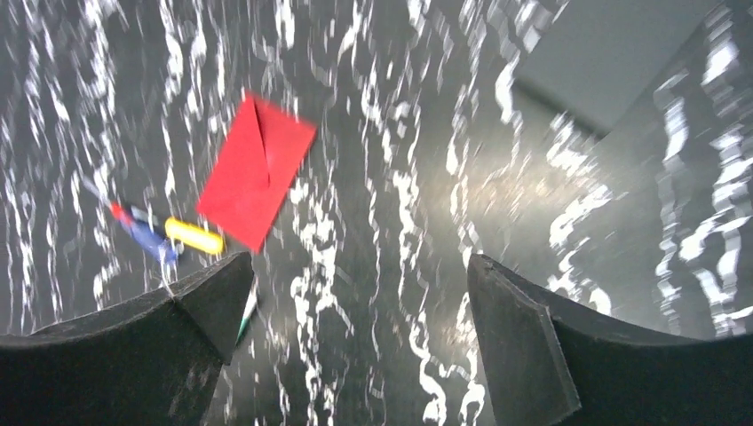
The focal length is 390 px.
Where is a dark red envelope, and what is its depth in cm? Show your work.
Position in the image: (270, 138)
Edges: (224, 230), (282, 111)
Apparent size = sqrt((282 - 224)^2 + (230 - 111)^2) = 132 px
Actual size ≈ 16.4 cm
Distance from the camera = focal length * actual size / apparent size = 390 * 16.4 / 132 = 48.5 cm
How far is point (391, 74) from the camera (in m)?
0.42
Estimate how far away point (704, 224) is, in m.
0.33
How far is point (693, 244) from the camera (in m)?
0.33
